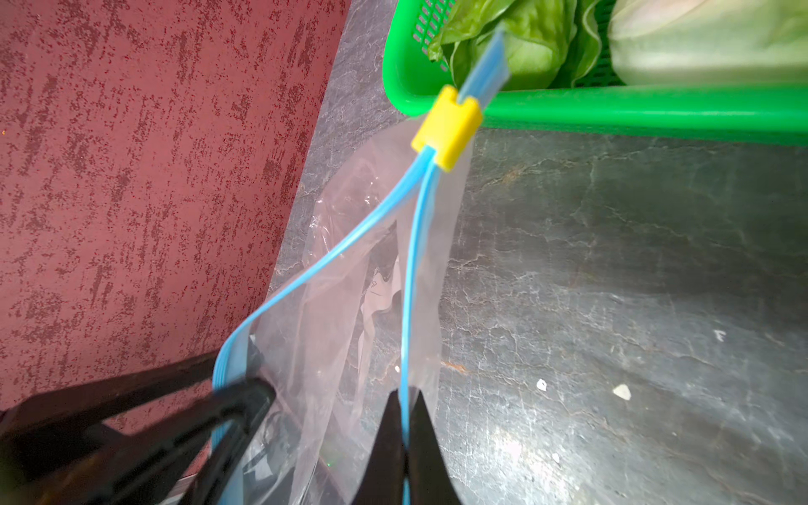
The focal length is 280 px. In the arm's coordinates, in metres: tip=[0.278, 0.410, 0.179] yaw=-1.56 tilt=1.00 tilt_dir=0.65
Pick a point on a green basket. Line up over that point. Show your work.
Green basket: at (585, 111)
Going straight down, the gripper lands at: (549, 368)
Gap right in the picture ~ 0.058 m
Gap up in the picture ~ 0.118 m
Picture right, in the arm's axes = (cos(yaw), sin(yaw)) = (cos(-1.56), sin(-1.56)) = (0.011, -1.000)
Picture up, in the arm's axes = (-sin(yaw), cos(yaw)) = (1.000, 0.011)
Move = gap right * picture right + gap up * picture up = 0.058 * (0.011, -1.000) + 0.118 * (1.000, 0.011) = (0.119, -0.057) m
New position = tip + move = (0.278, 0.410) + (0.119, -0.057) = (0.397, 0.353) m
Distance to move = sqrt(0.119**2 + (-0.057)**2) = 0.132 m
Lined up before the move (within 0.02 m)? 0.132 >= 0.02, so no
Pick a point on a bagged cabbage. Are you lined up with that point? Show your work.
Bagged cabbage: at (674, 41)
Going straight down, the gripper lands at: (549, 368)
Gap right in the picture ~ 0.097 m
Gap up in the picture ~ 0.156 m
Picture right, in the arm's axes = (cos(yaw), sin(yaw)) = (cos(-1.56), sin(-1.56)) = (0.011, -1.000)
Picture up, in the arm's axes = (-sin(yaw), cos(yaw)) = (1.000, 0.011)
Move = gap right * picture right + gap up * picture up = 0.097 * (0.011, -1.000) + 0.156 * (1.000, 0.011) = (0.157, -0.095) m
New position = tip + move = (0.278, 0.410) + (0.157, -0.095) = (0.435, 0.315) m
Distance to move = sqrt(0.157**2 + (-0.095)**2) = 0.184 m
Lined up (within 0.02 m)? 0.184 >= 0.02, so no
